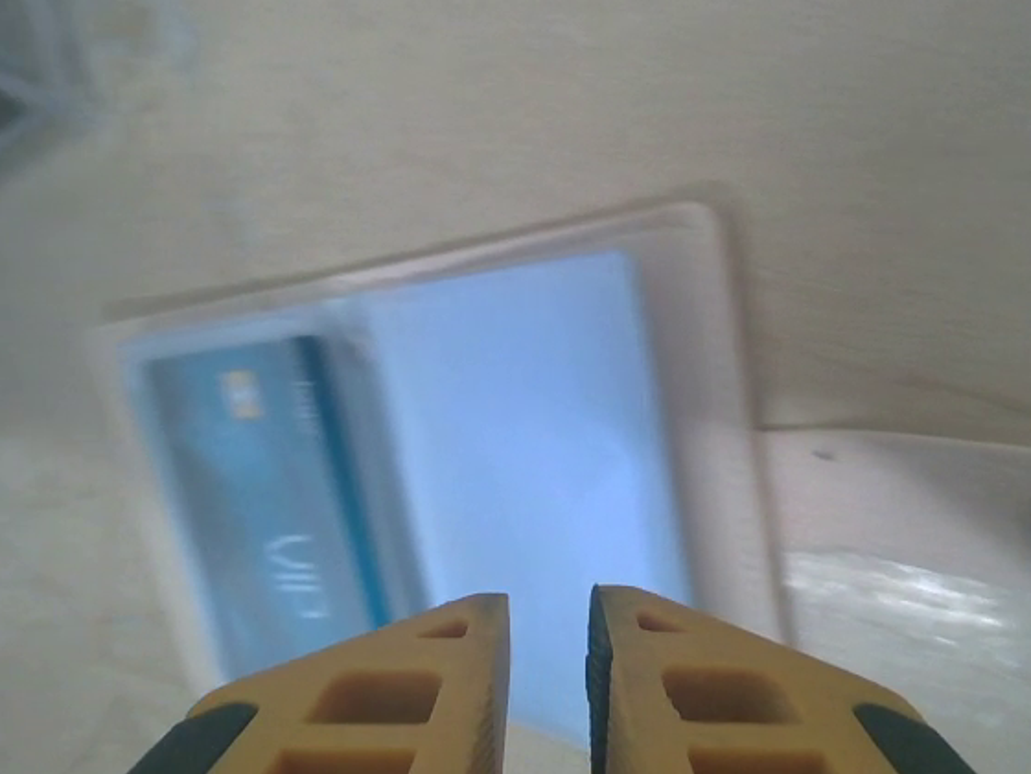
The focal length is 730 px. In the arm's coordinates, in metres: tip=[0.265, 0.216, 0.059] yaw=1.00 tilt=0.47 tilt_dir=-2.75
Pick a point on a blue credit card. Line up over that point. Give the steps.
Blue credit card: pixel (249, 448)
Where the gripper would land: (649, 499)
Error right in the picture ≈ -0.095 m
Error up in the picture ≈ -0.002 m
Picture right, in the arm's axes = (cos(yaw), sin(yaw)) = (cos(1.00), sin(1.00)) = (0.540, 0.841)
Picture up, in the arm's axes = (-sin(yaw), cos(yaw)) = (-0.841, 0.540)
Move = error right × picture right + error up × picture up = -0.095 × (0.540, 0.841) + (-0.002) × (-0.841, 0.540) = (-0.050, -0.081) m
Target = tip + move = (0.265, 0.216) + (-0.050, -0.081) = (0.215, 0.135) m
Length of the move = √((-0.050)² + (-0.081)²) = 0.095 m
Lined up to begin with (within 0.02 m)? 0.095 ≥ 0.02, so no
